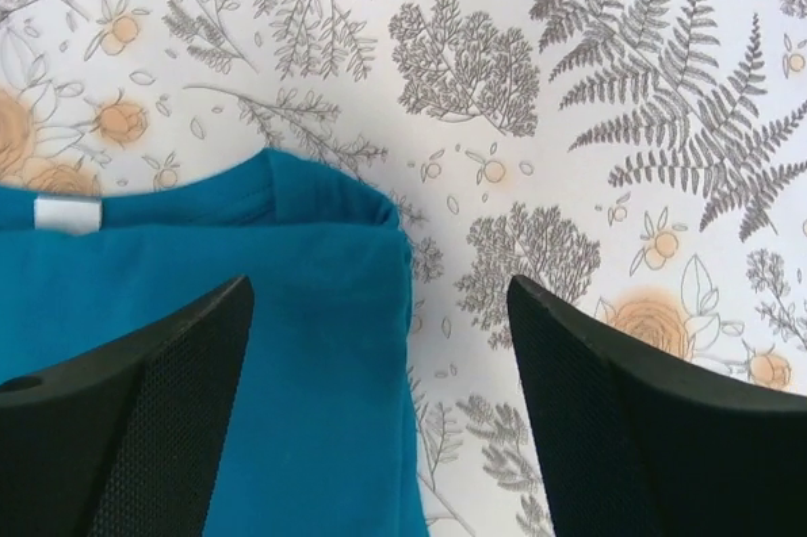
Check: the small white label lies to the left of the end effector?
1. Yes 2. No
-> 1
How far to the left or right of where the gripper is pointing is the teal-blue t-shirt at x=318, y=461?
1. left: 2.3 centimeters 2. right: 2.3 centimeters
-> 1
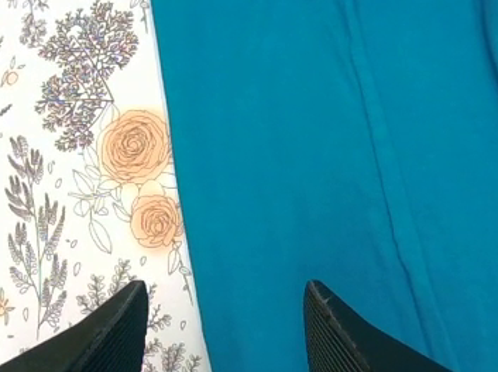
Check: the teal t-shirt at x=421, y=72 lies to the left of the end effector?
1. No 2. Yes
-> 1
